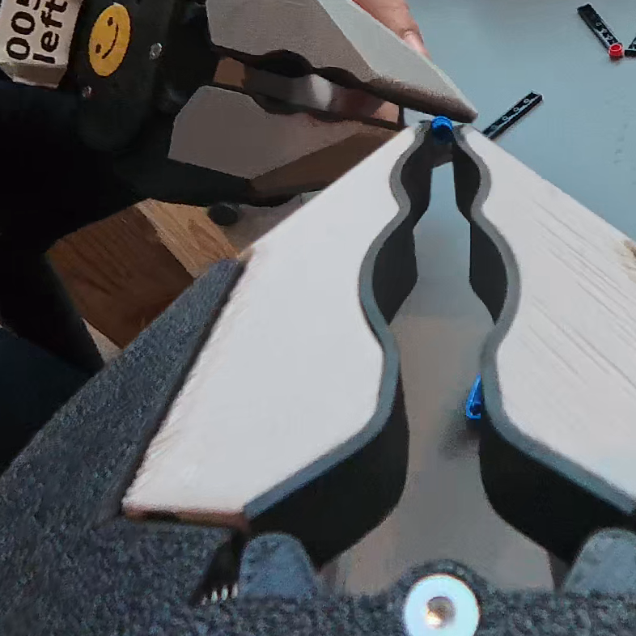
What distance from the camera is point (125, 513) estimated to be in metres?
0.07

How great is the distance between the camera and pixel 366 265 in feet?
0.31

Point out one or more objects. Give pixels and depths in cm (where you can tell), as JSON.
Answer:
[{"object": "small blue pin", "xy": [441, 130]}, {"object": "black beam", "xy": [515, 113], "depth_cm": 31.3}]

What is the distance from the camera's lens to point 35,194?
0.42 metres

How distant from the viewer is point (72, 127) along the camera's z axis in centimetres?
37.8

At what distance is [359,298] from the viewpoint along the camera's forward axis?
0.294 feet

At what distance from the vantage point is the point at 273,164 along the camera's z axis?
0.588ft

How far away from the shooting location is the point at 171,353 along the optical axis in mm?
87
